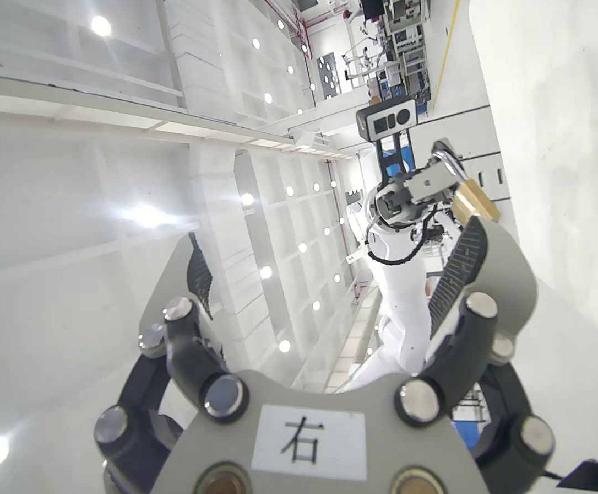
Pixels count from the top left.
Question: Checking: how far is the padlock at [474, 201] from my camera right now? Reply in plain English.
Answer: 0.16 metres, roughly.

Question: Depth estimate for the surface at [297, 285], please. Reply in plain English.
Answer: Around 5.61 metres.

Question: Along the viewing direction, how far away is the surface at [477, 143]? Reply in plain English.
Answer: The depth is 1.86 metres.

